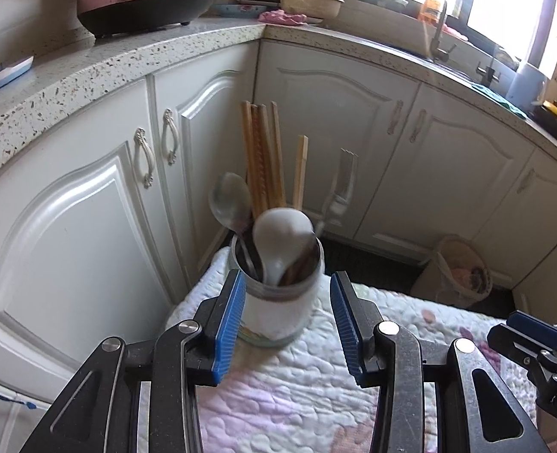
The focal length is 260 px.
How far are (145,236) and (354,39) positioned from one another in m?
0.695

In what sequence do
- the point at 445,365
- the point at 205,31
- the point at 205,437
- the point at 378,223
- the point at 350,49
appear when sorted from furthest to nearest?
the point at 378,223 → the point at 350,49 → the point at 205,31 → the point at 205,437 → the point at 445,365

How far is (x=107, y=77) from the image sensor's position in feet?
0.701

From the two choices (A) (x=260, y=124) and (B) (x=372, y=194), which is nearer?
(A) (x=260, y=124)

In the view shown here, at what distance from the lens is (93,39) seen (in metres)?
0.373

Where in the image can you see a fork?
(341,186)

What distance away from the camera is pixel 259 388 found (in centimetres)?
25.1

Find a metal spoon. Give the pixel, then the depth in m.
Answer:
[230,203], 0.235 m

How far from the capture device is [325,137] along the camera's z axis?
76.9 centimetres

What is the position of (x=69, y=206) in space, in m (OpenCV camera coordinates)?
(-0.257, -0.021, 0.250)

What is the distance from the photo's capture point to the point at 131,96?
0.286 meters

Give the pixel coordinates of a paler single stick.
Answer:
(300, 173)

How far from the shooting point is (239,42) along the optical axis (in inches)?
18.36

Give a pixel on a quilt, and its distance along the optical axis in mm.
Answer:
(290, 399), 247 mm

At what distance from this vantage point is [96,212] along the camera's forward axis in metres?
0.302

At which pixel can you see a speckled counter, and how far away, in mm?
[127,64], 233 mm

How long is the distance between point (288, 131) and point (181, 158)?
0.413 m

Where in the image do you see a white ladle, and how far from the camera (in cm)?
(281, 236), 23.6 cm

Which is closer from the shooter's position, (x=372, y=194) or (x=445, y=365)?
(x=445, y=365)

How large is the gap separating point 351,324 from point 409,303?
0.317 m

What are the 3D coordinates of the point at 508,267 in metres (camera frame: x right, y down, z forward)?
(1.034, 0.202, 0.847)

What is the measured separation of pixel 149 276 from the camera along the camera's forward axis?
49.8 centimetres

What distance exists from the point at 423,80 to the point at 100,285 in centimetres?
82.5
